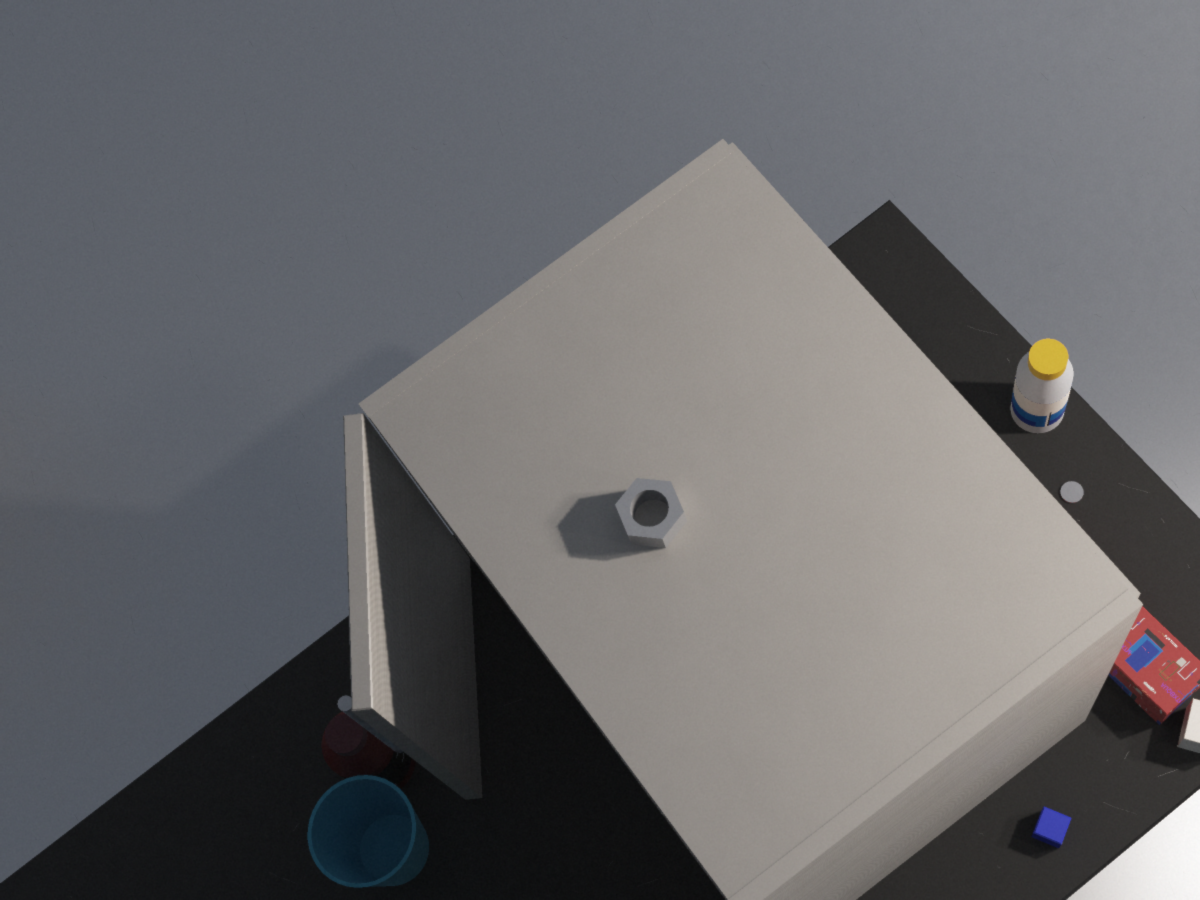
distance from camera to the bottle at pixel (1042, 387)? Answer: about 1.46 metres
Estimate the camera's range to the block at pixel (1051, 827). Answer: about 1.41 metres
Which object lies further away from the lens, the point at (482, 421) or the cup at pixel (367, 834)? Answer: the cup at pixel (367, 834)
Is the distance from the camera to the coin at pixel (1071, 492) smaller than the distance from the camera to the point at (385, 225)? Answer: yep
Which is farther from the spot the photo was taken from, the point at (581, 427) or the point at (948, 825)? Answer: the point at (948, 825)
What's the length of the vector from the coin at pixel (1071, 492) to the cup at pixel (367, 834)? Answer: about 0.64 metres
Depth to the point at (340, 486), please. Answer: about 2.36 metres
